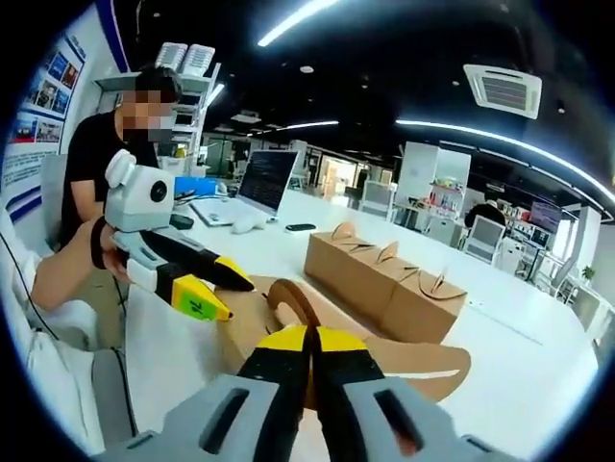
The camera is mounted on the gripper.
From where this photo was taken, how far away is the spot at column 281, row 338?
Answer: I'd say 0.09 meters.
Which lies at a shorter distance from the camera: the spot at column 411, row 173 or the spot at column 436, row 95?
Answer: Going with the spot at column 436, row 95.
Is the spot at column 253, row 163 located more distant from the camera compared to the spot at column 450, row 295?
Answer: yes
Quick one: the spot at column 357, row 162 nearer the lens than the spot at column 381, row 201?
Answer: no
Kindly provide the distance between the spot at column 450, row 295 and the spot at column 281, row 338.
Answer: approx 0.24 meters
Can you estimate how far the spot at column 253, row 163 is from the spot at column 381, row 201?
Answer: Somewhere around 2.17 meters.
